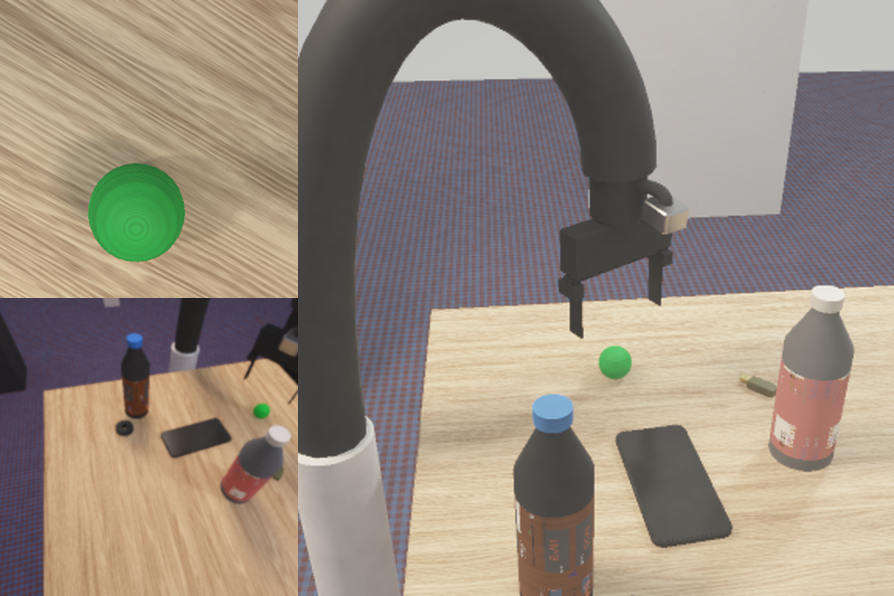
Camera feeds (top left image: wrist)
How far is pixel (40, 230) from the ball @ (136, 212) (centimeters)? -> 6.3 cm
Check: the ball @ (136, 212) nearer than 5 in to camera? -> no
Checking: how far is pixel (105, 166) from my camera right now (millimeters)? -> 231 mm
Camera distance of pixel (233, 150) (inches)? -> 9.1 in
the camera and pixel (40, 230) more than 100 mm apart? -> yes
